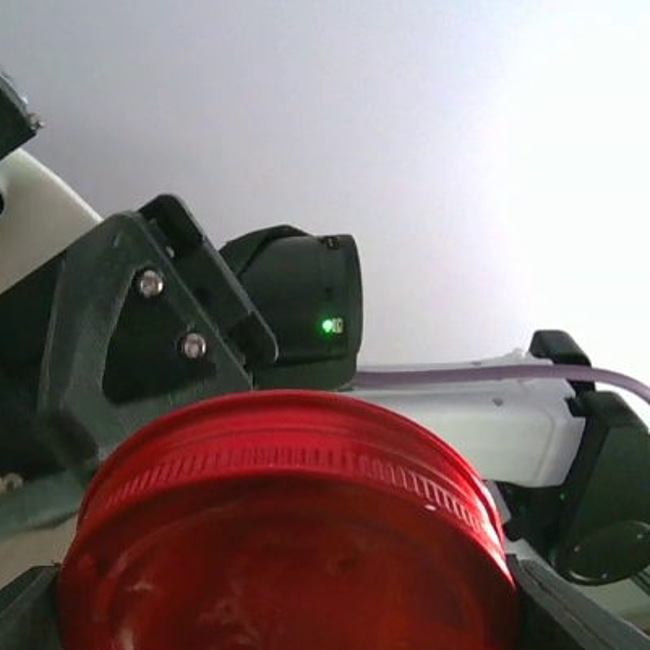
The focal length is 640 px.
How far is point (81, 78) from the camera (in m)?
0.59
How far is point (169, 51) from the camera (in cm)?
58.3
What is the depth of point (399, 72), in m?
0.59
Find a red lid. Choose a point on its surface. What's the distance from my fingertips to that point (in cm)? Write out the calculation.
Where the fingertips would meet: pixel (284, 600), depth: about 9.5 cm
Red lid: pixel (282, 581), depth: about 7.7 cm
Ahead = object depth - fingertip depth = 7.7 - 9.5 = -1.8 cm
Right of the fingertips: about 0.0 cm
Down from the fingertips: about -0.9 cm
Total distance = sqrt(ahead^2 + right^2 + down^2) = sqrt((-1.8)^2 + 0.0^2 + (-0.9)^2) = 2.0 cm
